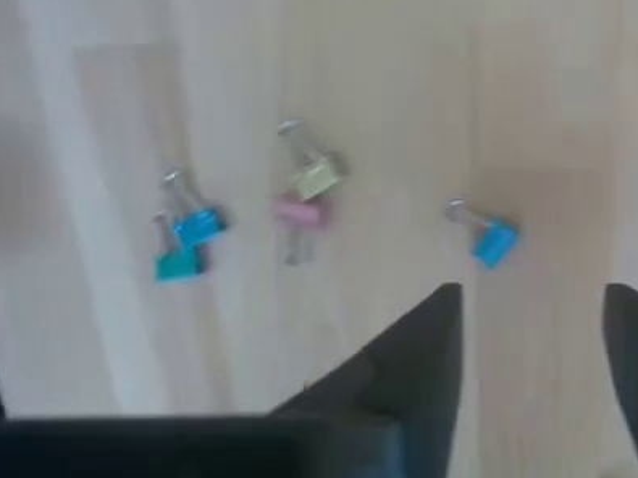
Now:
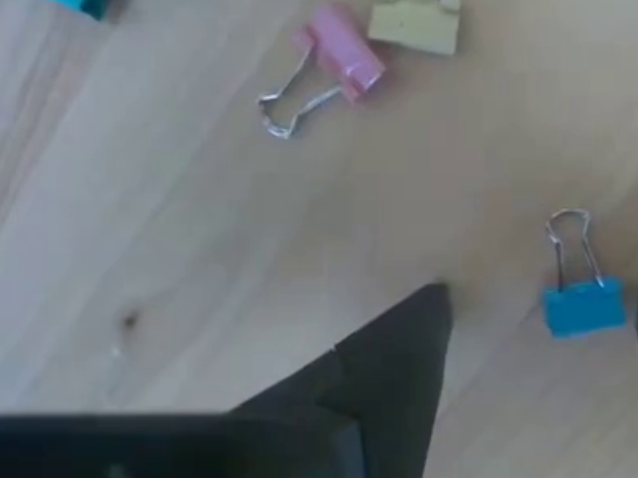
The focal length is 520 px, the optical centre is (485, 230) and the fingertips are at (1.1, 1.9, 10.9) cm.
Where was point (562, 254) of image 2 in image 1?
[467, 228]
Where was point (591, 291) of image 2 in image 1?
[491, 232]
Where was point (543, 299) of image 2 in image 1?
[474, 252]
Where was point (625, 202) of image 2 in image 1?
[472, 182]
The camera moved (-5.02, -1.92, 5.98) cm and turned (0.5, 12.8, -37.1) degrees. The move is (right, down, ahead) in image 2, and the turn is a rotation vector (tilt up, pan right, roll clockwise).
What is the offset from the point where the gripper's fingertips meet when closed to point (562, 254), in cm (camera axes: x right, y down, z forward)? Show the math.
Match in image 1: (467, 228)
Lens distortion: small
Corrected for the turn = (467, 228) rotated by (-0.5, -12.8, 37.1) degrees = (360, 184)
Disparity in x = 360 − 562 = -202 px
Pixels from centre = 360 − 485 = -125 px
Depth = (focal length × move right − pixels from centre × move ahead) ÷ disparity = (520 × (-5.02) − (-125) × 5.98) ÷ (-202) = (-2610.4 − (-747.5)) ÷ (-202) = -1862.9 ÷ (-202) = 9.2 cm
Right of the camera = (x − centre x) × depth ÷ focal length = (562 − 485) × 9.2 ÷ 520 = 1.4 cm
Down from the camera = (y − centre y) × depth ÷ focal length = (254 − 230) × 9.2 ÷ 520 = 0.4 cm
From the fingertips = (right, down, depth) − fingertips = (1.4, 0.4, 9.2) − (1.1, 1.9, 10.9) = (0.3, -1.5, -1.7) cm
Would the fingertips close on that exact spot? no
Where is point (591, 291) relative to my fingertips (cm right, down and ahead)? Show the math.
Match in image 1: (491, 232)
Lens distortion: small
Corrected for the turn = (491, 232) rotated by (-0.5, -12.8, 37.1) degrees = (377, 203)
Disparity in x = 377 − 591 = -214 px
Pixels from centre = 377 − 485 = -108 px
Depth = (focal length × move right − pixels from centre × move ahead) ÷ disparity = (520 × (-5.02) − (-108) × 5.98) ÷ (-214) = (-2610.4 − (-645.84)) ÷ (-214) = -1964.56 ÷ (-214) = 9.2 cm
Right of the camera = (x − centre x) × depth ÷ focal length = (591 − 485) × 9.2 ÷ 520 = 1.9 cm
Down from the camera = (y − centre y) × depth ÷ focal length = (291 − 230) × 9.2 ÷ 520 = 1.1 cm
From the fingertips = (right, down, depth) − fingertips = (1.9, 1.1, 9.2) − (1.1, 1.9, 10.9) = (0.8, -0.8, -1.7) cm
Would the fingertips close on that exact spot? maybe
